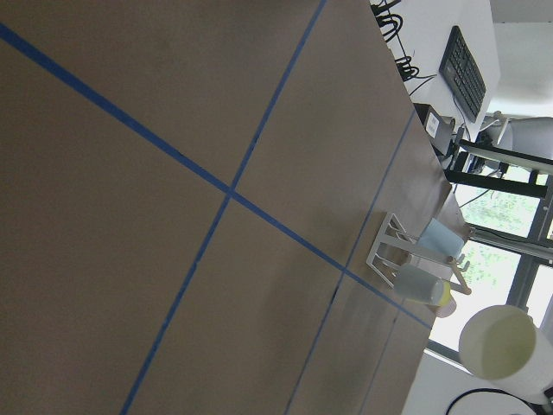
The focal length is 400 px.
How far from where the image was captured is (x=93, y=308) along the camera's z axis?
0.411m

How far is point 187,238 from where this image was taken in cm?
47.9

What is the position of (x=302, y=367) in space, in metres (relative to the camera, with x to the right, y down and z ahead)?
(0.046, 0.280, 0.715)

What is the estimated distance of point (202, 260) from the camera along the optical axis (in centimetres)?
50.2

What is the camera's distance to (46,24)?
333mm

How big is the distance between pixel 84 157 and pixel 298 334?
45.9 cm

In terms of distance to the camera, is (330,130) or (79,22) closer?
(79,22)

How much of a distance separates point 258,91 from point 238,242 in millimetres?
200

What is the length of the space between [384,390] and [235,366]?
0.577 m

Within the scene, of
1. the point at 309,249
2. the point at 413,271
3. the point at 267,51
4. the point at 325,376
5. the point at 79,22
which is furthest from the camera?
the point at 413,271

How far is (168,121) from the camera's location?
1.418ft

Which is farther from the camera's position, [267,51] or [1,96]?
[267,51]

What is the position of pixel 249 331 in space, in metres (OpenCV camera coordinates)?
(-0.041, 0.179, 0.593)

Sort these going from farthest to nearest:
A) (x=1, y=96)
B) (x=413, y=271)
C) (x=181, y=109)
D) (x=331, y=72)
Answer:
(x=413, y=271) → (x=331, y=72) → (x=181, y=109) → (x=1, y=96)

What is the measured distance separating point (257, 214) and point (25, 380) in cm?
31.8

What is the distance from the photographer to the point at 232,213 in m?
0.523

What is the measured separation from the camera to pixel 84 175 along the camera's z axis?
1.244ft

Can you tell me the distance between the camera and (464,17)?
1.180m

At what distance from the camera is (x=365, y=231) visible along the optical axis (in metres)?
0.783

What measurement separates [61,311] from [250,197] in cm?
25.8

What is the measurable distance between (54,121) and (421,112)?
2.764ft

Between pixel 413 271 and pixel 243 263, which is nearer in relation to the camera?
pixel 243 263

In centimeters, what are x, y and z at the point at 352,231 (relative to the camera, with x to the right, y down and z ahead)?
(14.2, 4.0, 75.1)
